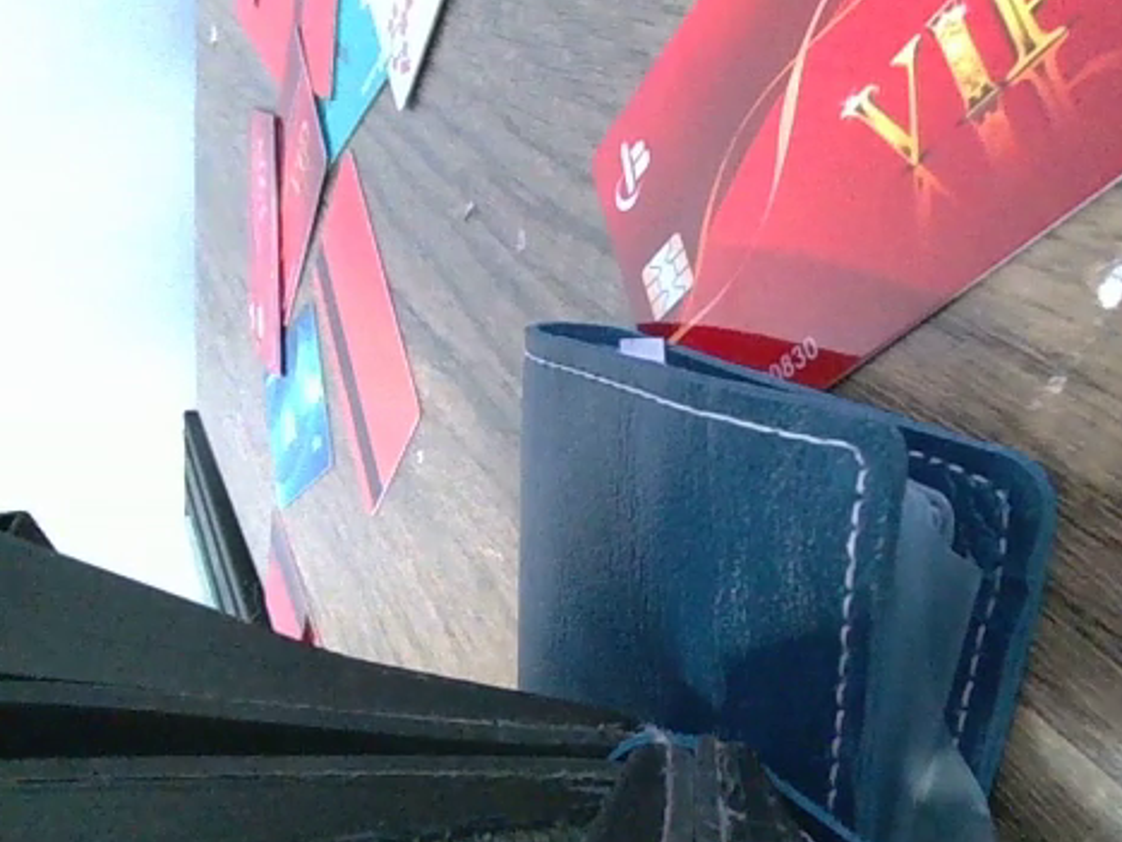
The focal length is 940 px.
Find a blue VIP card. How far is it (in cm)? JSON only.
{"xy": [296, 394], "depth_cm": 32.1}
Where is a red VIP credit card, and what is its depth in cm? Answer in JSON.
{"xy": [909, 75], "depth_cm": 9.2}
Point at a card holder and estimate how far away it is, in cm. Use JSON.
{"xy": [713, 502], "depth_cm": 9.5}
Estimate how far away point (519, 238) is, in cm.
16.8
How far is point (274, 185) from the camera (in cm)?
32.0
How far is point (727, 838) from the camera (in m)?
0.072
